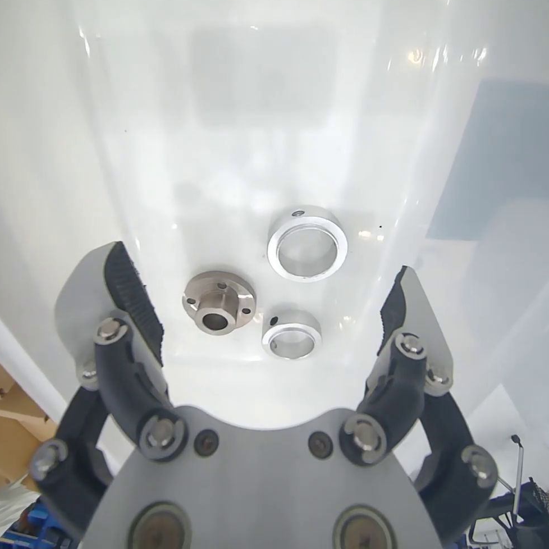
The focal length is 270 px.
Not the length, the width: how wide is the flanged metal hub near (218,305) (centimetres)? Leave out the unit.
4.6
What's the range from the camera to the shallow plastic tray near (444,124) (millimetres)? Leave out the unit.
133
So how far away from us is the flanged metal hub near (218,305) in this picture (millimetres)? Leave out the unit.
183
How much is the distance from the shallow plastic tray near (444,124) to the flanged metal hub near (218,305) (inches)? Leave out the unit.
6.6
